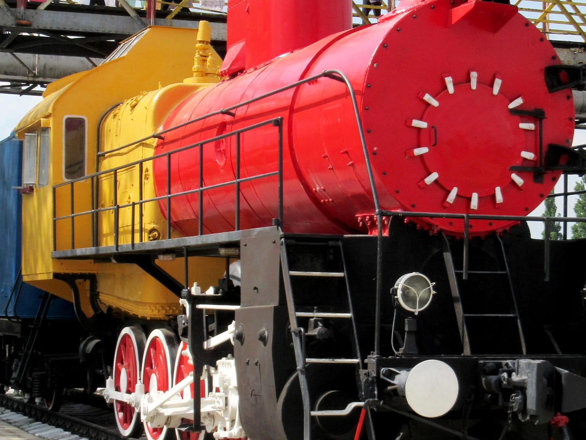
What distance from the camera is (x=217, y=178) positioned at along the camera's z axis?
7.62 meters

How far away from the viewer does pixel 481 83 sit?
20.4 feet

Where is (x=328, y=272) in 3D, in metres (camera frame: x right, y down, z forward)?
(0.23, 0.35, 5.68)

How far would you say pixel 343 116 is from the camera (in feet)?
19.5

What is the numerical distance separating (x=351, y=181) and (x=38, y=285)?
628 cm

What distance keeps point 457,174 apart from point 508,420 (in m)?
1.74

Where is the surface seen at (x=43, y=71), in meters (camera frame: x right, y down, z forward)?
(-4.47, -2.66, 15.38)

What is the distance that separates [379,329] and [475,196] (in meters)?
1.31

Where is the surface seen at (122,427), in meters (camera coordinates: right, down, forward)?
(-1.87, 2.27, 9.37)

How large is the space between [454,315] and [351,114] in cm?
157

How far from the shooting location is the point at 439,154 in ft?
19.8

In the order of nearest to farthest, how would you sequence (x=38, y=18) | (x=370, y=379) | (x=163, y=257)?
1. (x=370, y=379)
2. (x=163, y=257)
3. (x=38, y=18)

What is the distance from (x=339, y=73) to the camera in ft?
18.8

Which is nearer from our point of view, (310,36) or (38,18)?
(310,36)

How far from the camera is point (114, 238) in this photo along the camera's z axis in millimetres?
8363

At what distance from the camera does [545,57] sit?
650 centimetres

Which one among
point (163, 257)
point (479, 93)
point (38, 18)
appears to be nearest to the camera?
point (479, 93)

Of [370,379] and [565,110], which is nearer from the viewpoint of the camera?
[370,379]

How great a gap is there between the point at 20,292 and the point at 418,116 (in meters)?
7.32

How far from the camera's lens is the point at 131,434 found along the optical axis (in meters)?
9.10

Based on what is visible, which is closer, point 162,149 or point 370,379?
point 370,379

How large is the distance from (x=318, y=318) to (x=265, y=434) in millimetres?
942

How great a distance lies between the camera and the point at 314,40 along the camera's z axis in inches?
316
